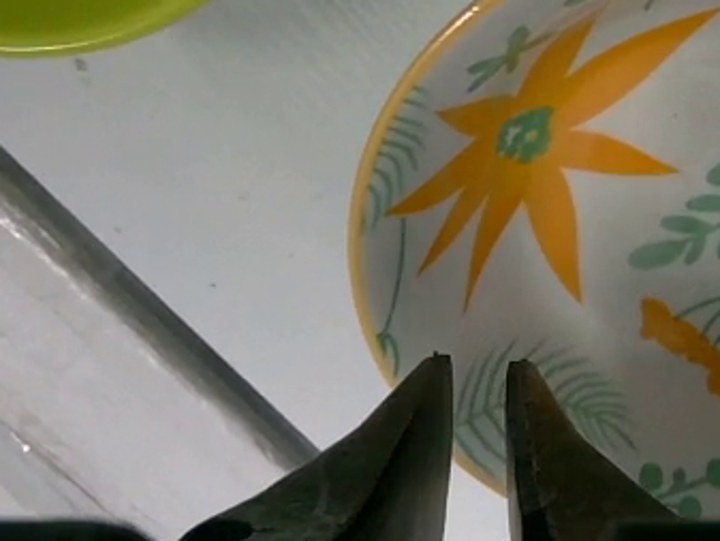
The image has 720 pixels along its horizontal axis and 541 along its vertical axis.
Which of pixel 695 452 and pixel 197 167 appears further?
pixel 197 167

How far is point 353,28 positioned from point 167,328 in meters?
0.126

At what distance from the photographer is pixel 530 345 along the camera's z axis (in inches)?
6.95

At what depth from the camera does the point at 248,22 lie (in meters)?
0.214

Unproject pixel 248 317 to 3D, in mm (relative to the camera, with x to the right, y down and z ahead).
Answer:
(-33, 14, 268)

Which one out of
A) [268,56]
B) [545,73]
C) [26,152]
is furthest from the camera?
[26,152]

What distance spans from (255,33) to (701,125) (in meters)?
0.112

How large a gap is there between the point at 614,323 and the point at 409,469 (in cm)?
9.7

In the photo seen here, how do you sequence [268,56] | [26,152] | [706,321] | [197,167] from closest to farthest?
[706,321] < [268,56] < [197,167] < [26,152]

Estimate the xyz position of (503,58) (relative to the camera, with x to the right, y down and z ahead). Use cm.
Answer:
(2.3, -3.4, 13.1)

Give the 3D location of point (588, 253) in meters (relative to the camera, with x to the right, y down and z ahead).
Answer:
(0.049, -0.004, 0.177)

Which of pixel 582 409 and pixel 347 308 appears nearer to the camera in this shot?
pixel 582 409

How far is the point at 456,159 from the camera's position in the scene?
150mm

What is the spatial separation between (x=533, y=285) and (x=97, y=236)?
0.152 meters

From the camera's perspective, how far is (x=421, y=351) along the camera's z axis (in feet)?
0.525

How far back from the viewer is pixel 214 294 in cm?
26.8

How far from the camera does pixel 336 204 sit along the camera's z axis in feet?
0.760

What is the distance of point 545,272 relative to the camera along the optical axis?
0.178m

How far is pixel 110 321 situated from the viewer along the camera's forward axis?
28.6 cm

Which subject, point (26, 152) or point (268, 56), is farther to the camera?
point (26, 152)

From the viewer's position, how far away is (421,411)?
0.378ft

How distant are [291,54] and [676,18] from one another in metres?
0.101

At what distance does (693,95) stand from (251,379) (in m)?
0.174
